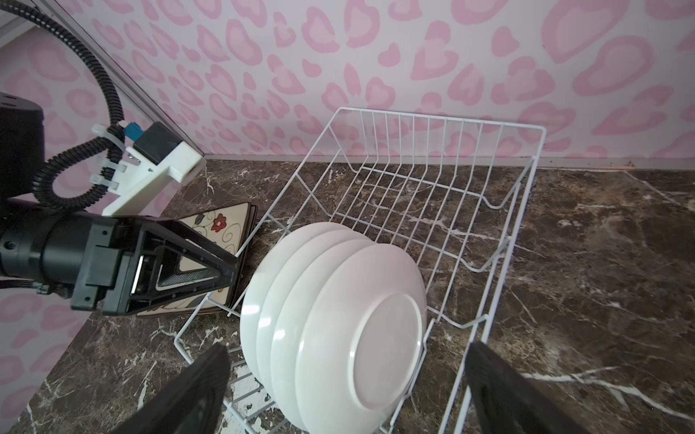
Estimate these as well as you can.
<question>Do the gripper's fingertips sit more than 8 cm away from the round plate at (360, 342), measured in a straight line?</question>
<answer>Yes.</answer>
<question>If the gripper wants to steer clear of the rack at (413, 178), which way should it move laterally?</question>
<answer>Left.</answer>
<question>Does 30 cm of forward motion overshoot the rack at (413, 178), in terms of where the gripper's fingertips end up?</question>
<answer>No.</answer>
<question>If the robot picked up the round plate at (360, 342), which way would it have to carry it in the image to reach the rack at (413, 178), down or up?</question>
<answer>Up.</answer>
